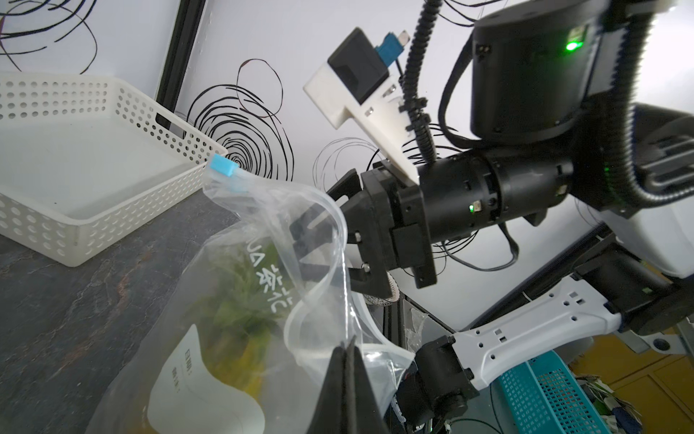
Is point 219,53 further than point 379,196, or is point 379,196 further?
point 219,53

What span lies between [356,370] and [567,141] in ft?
0.618

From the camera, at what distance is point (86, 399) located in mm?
231

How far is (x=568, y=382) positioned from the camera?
0.692 metres

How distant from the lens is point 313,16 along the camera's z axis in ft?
1.688

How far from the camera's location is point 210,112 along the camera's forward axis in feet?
2.045

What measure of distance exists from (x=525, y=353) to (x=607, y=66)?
1.099 feet

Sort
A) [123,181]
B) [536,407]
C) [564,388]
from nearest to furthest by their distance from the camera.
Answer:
1. [123,181]
2. [536,407]
3. [564,388]

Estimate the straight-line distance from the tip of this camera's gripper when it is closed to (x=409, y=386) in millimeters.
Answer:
385

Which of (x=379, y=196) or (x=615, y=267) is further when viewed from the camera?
(x=615, y=267)

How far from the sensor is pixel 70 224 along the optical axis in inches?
9.95

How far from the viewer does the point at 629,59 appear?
4.71 inches

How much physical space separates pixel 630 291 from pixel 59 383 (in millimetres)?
620

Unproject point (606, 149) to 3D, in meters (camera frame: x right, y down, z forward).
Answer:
(0.151, -0.038, 0.139)

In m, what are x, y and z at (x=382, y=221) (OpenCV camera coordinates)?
(0.022, 0.001, 0.144)

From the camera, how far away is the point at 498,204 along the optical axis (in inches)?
6.62

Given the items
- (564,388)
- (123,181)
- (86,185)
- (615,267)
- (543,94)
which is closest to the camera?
(543,94)

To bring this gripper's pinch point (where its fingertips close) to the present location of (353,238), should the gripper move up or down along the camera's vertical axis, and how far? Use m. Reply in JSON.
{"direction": "up", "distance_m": 0.039}

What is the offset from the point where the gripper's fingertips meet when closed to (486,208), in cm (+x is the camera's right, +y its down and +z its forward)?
(9.7, -5.8, 7.1)

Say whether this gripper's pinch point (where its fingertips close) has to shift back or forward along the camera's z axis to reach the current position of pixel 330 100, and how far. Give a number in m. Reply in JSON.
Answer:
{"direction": "forward", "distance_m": 0.054}

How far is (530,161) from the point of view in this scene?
162mm

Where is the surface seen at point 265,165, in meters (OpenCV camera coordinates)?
(-0.213, -0.135, 0.650)

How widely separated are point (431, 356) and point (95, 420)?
15.75 inches

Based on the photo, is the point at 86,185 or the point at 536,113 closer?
the point at 536,113

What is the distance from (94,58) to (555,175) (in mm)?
711

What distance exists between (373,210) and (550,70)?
0.108 metres

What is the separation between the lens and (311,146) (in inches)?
24.04
